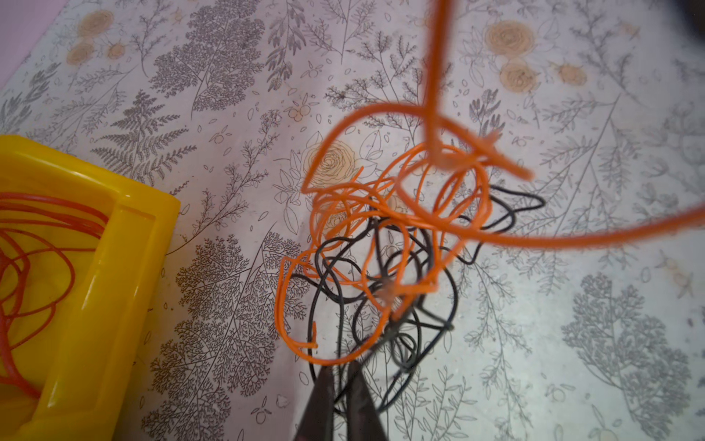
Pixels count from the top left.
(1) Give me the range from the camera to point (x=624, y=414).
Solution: Roughly 0.124 m
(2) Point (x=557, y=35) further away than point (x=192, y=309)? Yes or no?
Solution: Yes
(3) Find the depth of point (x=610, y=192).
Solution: Roughly 0.159 m
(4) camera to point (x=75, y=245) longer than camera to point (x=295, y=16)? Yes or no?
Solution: No
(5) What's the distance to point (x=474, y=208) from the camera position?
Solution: Roughly 0.163 m
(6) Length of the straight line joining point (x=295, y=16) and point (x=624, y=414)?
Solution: Roughly 0.353 m
